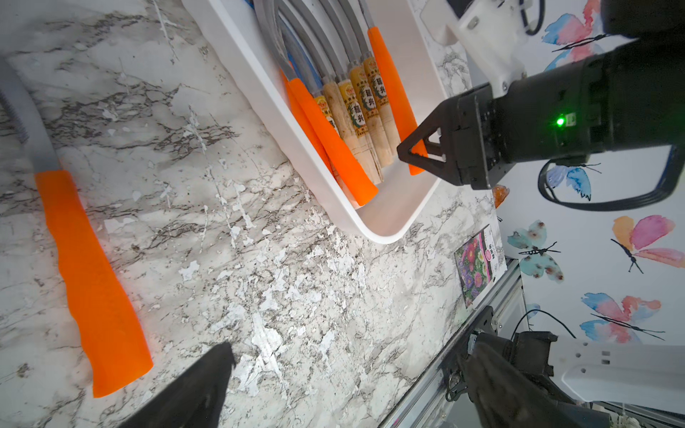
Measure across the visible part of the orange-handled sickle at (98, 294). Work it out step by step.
Physical size ≈ 14.5 cm
Edges: (64, 170), (124, 385)
Size in the image = √((124 − 64)² + (385 − 170)²) = 223 px
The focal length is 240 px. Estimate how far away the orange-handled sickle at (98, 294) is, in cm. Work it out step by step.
Distance = focal length × physical size / size in the image = 240 × 14.5 / 223 = 15.6 cm
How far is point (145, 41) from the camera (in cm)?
20.0
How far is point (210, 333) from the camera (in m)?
0.215
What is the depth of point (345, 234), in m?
0.313
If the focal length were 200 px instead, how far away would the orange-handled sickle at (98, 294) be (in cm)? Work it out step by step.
Distance = focal length × physical size / size in the image = 200 × 14.5 / 223 = 13.0 cm
